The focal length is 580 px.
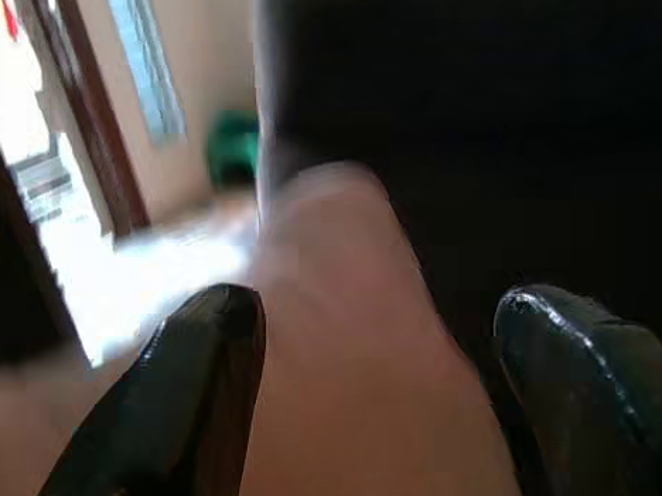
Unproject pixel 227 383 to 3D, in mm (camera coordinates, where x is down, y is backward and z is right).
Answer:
(17, -72, -13)

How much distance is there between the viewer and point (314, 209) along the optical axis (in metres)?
0.384

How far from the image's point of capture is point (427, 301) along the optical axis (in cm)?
38.8

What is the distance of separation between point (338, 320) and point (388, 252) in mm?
96

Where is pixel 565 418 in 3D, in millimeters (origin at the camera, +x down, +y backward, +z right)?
(24, -77, 32)

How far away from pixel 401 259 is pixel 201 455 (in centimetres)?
33.4

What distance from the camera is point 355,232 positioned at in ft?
1.234

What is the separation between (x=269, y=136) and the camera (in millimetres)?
732

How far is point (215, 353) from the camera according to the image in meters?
0.071

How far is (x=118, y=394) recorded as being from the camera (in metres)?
0.065

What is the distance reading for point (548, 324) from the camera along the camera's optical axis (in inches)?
3.26

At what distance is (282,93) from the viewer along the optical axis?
27.74 inches

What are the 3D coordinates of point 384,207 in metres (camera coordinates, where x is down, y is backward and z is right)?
(-0.030, -0.422, 0.039)

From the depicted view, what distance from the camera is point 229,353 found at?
0.075 meters
